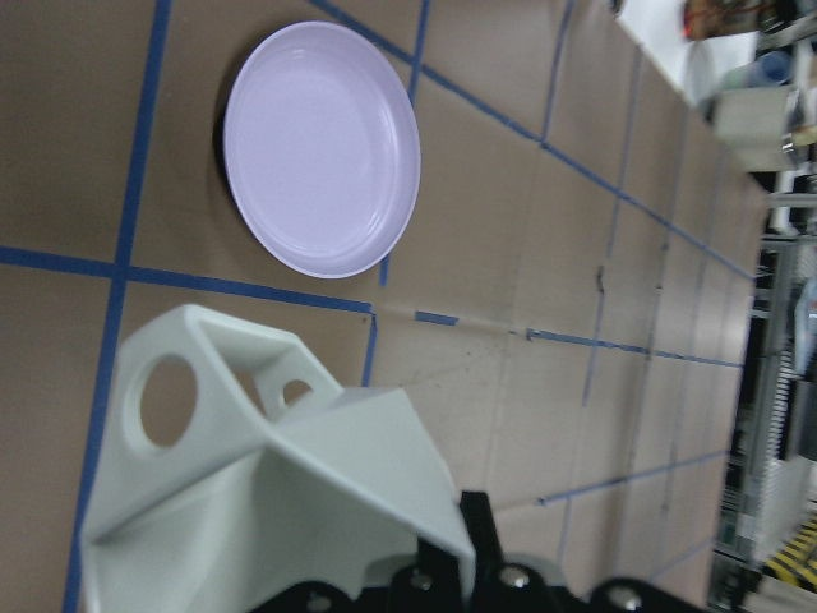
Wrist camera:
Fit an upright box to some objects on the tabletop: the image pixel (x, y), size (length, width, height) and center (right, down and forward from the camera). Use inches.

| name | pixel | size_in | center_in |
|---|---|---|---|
| light purple plate | [322, 133] | [7.5, 7.4, 0.7] | [-2.5, -4.9, 19.2] |

